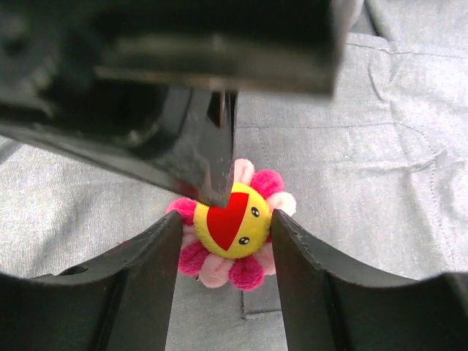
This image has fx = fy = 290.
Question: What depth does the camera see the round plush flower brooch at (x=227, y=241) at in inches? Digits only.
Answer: 5.6

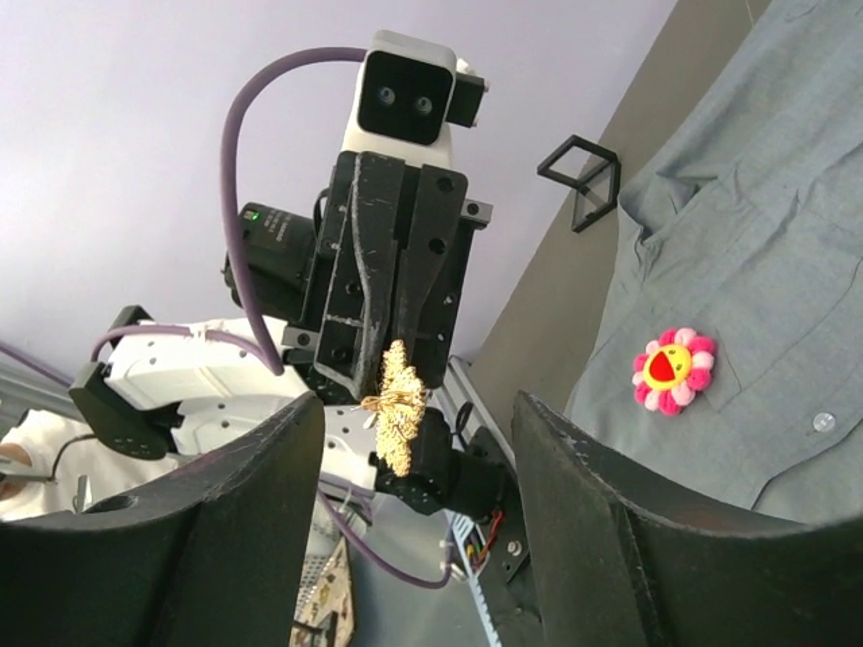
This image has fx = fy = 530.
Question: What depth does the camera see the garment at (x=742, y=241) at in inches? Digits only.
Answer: 16.1

